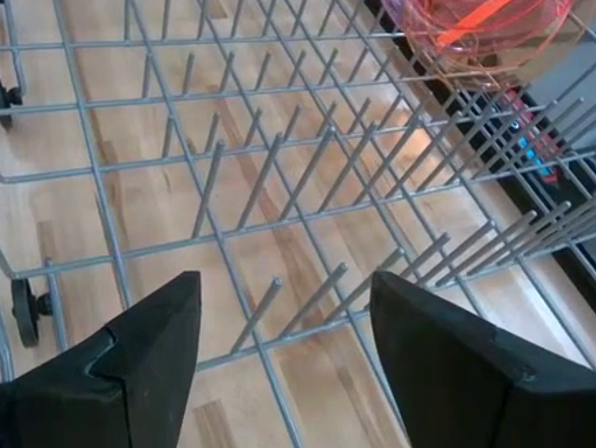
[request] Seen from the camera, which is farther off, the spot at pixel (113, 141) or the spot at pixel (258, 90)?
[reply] spot at pixel (258, 90)
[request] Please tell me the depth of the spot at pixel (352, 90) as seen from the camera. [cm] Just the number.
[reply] 45.0
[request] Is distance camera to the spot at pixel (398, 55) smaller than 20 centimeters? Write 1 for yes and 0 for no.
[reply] 0
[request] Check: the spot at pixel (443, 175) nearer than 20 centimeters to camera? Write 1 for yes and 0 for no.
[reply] 0
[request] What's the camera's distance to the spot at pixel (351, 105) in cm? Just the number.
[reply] 42.8
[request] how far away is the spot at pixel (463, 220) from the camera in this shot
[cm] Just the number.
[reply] 40.0
